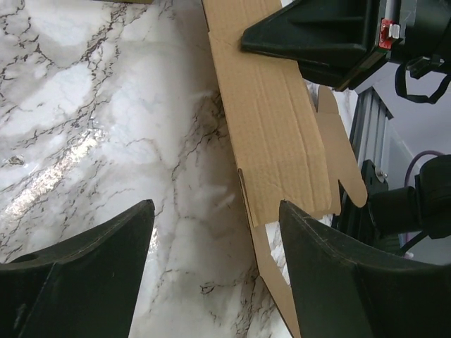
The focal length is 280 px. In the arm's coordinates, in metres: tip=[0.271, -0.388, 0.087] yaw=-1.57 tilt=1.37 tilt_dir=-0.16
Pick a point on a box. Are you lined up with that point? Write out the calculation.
Box: pixel (293, 153)
Going straight down, the gripper lands at: (159, 230)
Offset right in the image ~ 0.047 m
Offset up in the image ~ 0.041 m
Image right, in the arm's axes = (cos(yaw), sin(yaw)) = (cos(-1.57), sin(-1.57)) = (0.001, -1.000)
Image up, in the arm's axes = (-sin(yaw), cos(yaw)) = (1.000, 0.001)
Move = offset right * image right + offset up * image up = 0.047 * (0.001, -1.000) + 0.041 * (1.000, 0.001) = (0.041, -0.047) m
New position = tip + move = (0.271, -0.388) + (0.041, -0.047) = (0.312, -0.435) m
Distance to move = sqrt(0.041**2 + (-0.047)**2) = 0.062 m
Lined up (within 0.02 m)? 0.062 >= 0.02, so no
